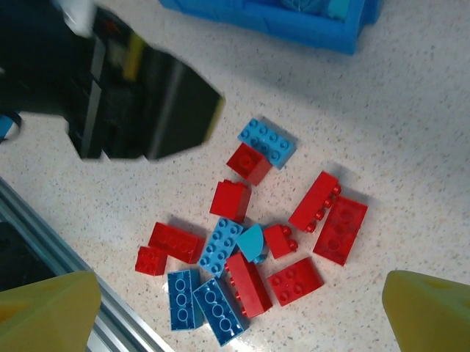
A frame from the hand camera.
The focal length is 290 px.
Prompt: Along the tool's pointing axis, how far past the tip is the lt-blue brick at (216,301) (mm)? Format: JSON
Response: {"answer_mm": 153}

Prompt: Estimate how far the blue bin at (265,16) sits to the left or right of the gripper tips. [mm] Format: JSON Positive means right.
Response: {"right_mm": 32}

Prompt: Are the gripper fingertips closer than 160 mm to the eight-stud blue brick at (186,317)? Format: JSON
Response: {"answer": false}

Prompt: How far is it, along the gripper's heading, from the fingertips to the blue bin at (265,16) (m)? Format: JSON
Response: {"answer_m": 0.318}

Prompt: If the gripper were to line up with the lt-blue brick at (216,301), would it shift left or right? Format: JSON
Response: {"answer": "left"}

